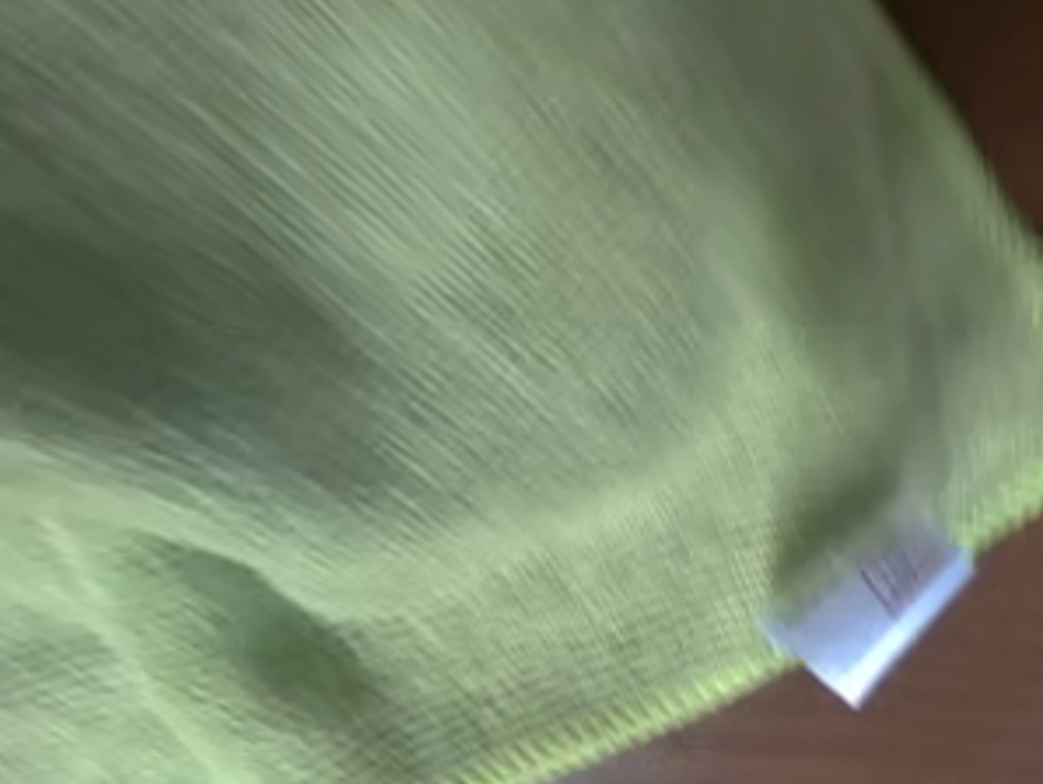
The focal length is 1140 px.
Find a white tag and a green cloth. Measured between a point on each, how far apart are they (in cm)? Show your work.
White tag: pixel (852, 631), depth ≈ 16.0 cm
Green cloth: pixel (299, 281), depth ≈ 13.5 cm
Gap in the image plane ≈ 8.2 cm
Depth gap = 16.0 - 13.5 = 2.5 cm
Total distance = √(gap in the image plane² + depth gap²) = √(8.2² + 2.5²) = 8.6 cm
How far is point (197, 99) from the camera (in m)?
0.128
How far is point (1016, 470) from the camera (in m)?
0.155
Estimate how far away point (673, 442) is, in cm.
14.6
